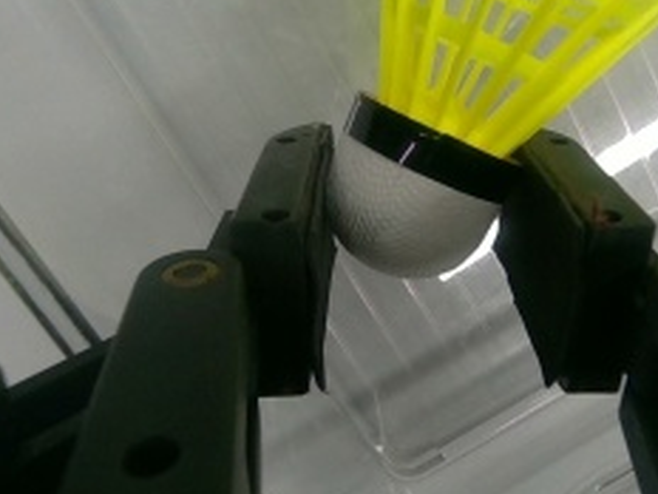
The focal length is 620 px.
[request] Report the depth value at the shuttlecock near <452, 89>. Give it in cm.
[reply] ~8.6 cm
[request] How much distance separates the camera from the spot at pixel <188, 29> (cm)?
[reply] ~13.0 cm
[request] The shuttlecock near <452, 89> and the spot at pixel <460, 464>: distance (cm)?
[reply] ~10.9 cm
